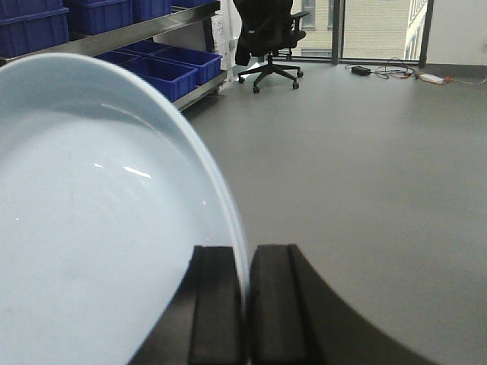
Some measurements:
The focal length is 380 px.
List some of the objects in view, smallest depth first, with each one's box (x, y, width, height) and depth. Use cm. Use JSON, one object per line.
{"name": "blue plastic crate", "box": [0, 8, 69, 50], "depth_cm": 152.6}
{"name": "blue plastic crate", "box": [65, 0, 68, 35], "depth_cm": 185.9}
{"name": "metal shelf rack", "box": [0, 1, 226, 109], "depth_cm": 187.7}
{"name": "blue plastic crate", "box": [123, 58, 74, 44], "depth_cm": 252.3}
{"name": "blue plastic crate", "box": [154, 47, 68, 38], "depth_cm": 290.5}
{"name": "black office chair", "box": [234, 0, 74, 94], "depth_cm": 316.8}
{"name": "white power strip", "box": [416, 74, 35, 10], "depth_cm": 321.8}
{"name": "black power adapter", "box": [351, 66, 20, 10], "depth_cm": 355.5}

